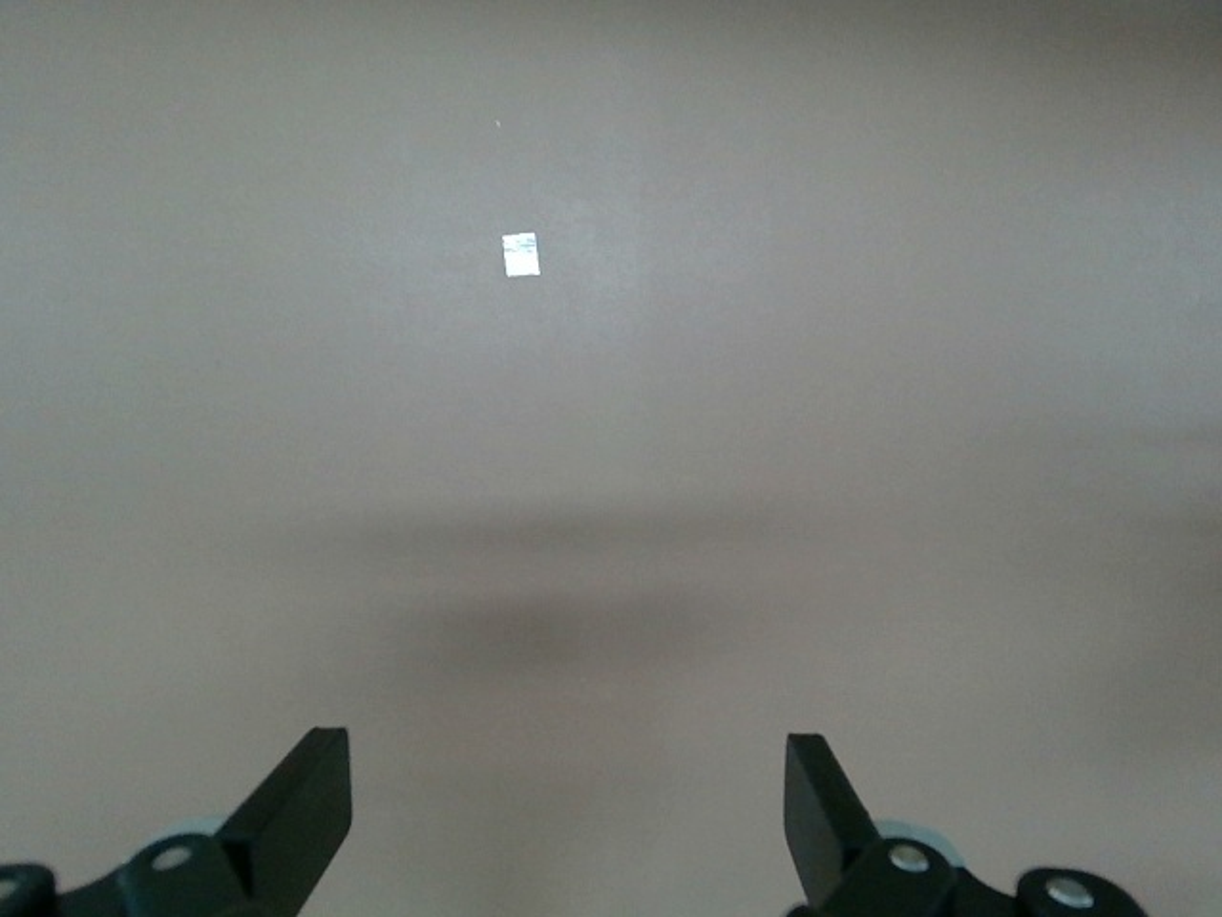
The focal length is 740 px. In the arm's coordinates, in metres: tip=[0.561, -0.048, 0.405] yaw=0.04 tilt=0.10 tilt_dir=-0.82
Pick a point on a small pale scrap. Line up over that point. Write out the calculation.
Small pale scrap: pixel (520, 247)
Where the gripper would land: (568, 462)
Error right in the picture ≈ -0.030 m
Error up in the picture ≈ 0.158 m
Picture right, in the arm's axes = (cos(yaw), sin(yaw)) = (cos(0.04), sin(0.04)) = (0.999, 0.040)
Picture up, in the arm's axes = (-sin(yaw), cos(yaw)) = (-0.040, 0.999)
Move = error right * picture right + error up * picture up = -0.030 * (0.999, 0.040) + 0.158 * (-0.040, 0.999) = (-0.036, 0.157) m
Target = tip + move = (0.561, -0.048) + (-0.036, 0.157) = (0.525, 0.109) m
Distance to move = sqrt((-0.036)^2 + 0.157^2) = 0.161 m
Lined up before the move (within 0.02 m)? 0.161 >= 0.02, so no
